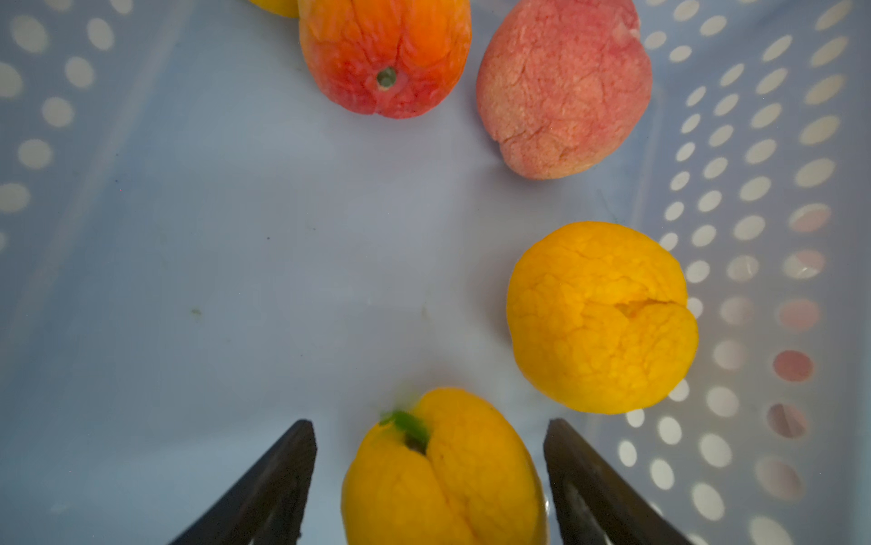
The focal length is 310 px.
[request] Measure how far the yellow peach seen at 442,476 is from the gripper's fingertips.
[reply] 0.7 inches
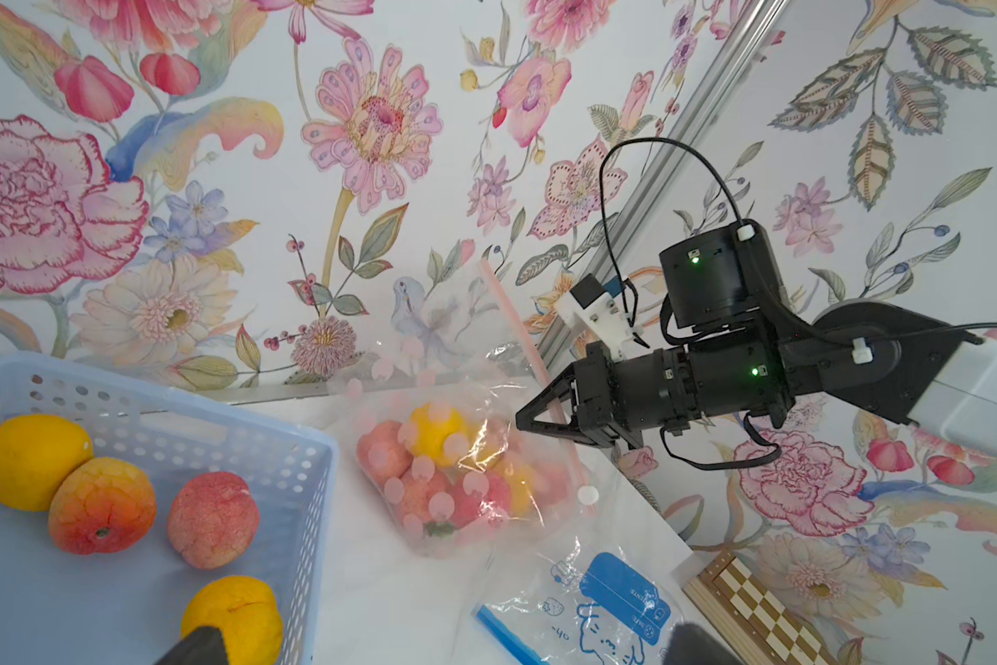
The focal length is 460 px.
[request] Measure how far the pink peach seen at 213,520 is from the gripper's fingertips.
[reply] 12.0 inches
